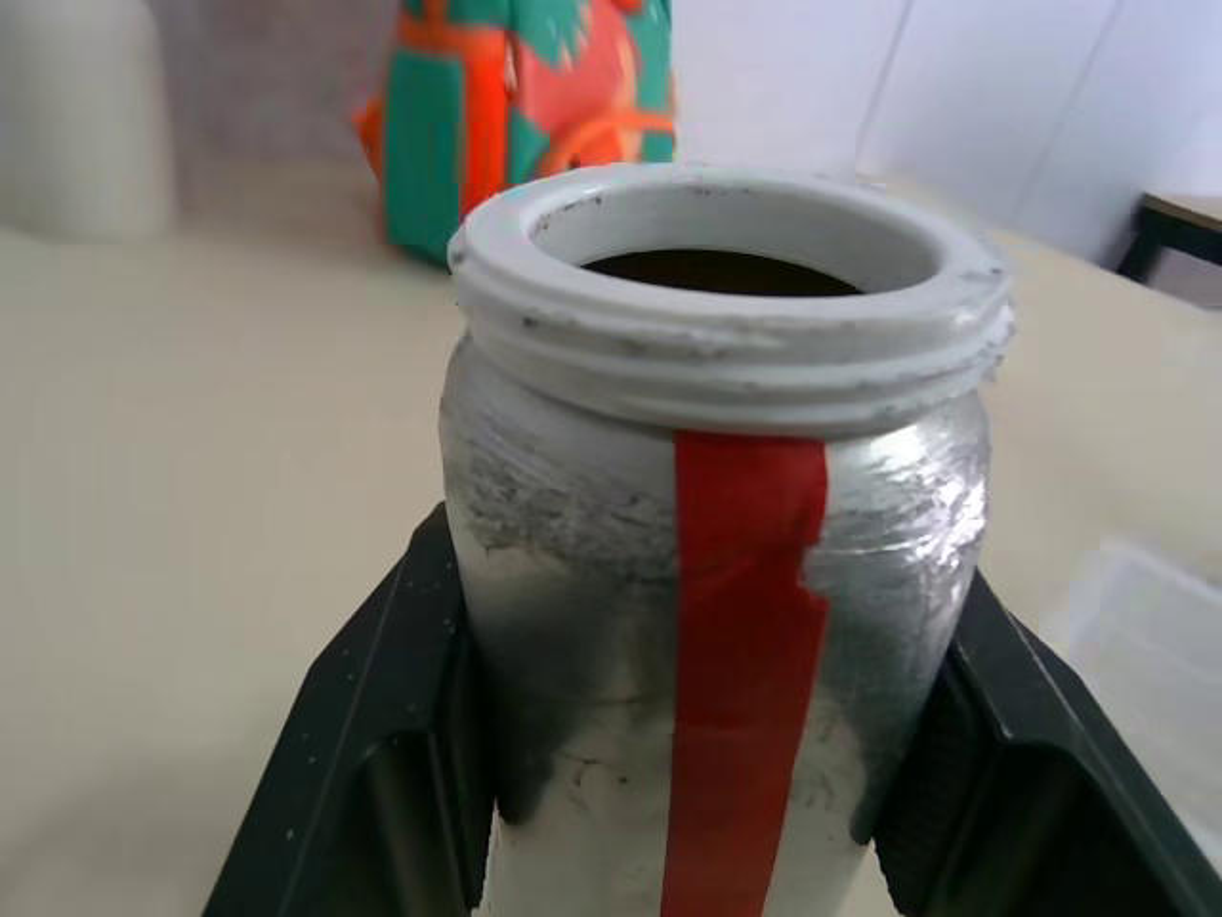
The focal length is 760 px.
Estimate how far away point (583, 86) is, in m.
0.352
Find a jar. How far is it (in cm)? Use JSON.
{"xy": [715, 430], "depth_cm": 5.2}
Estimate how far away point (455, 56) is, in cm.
32.3
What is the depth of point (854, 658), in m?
0.057
